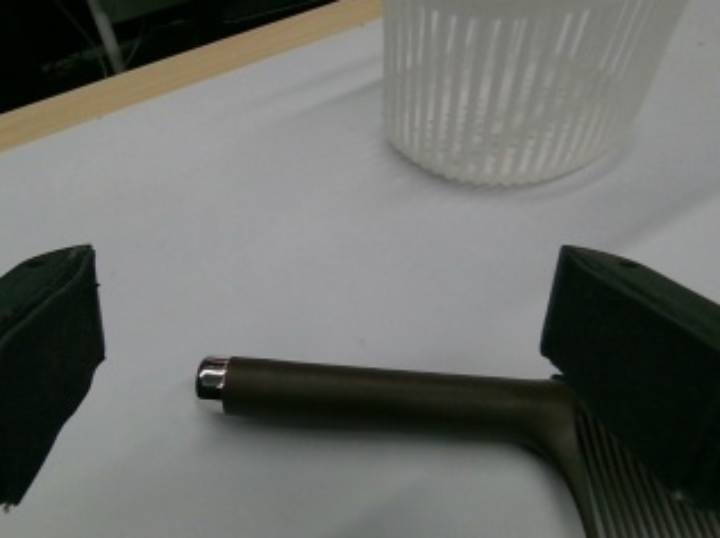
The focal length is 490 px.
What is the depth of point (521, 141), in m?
0.206
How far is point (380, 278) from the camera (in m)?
0.203
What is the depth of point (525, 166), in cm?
21.7
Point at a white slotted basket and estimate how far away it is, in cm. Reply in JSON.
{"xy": [518, 69], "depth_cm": 18.2}
